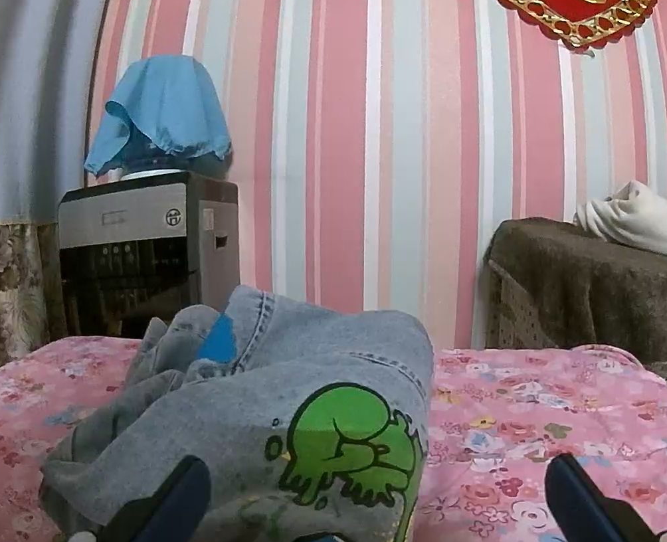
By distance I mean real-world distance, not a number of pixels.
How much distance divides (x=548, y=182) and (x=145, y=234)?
0.966 meters

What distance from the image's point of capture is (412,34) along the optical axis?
37.45 inches

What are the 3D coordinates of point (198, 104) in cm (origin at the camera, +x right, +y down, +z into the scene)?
(-30.7, -38.4, 84.3)

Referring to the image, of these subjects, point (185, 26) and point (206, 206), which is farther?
point (185, 26)

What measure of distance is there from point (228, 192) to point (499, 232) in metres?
0.669

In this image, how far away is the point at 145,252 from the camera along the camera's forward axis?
0.766 m

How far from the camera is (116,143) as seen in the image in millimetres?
856

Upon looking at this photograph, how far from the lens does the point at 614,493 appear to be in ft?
0.675

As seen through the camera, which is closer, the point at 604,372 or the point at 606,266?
the point at 604,372

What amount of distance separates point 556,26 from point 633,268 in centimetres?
81.7

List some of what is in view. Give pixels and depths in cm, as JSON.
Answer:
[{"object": "garment", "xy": [269, 451], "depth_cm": 19.2}, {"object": "brown-covered cabinet", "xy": [654, 305], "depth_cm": 48.7}]

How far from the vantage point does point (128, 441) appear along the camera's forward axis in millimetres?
172

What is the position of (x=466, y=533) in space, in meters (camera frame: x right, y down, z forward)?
(0.077, 0.155, 0.197)

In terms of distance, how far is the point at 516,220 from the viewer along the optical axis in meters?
0.934

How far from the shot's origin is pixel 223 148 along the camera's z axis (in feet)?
3.156

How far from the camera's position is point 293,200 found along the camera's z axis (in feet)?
3.435

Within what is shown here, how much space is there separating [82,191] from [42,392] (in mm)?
504

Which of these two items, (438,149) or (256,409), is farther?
(438,149)
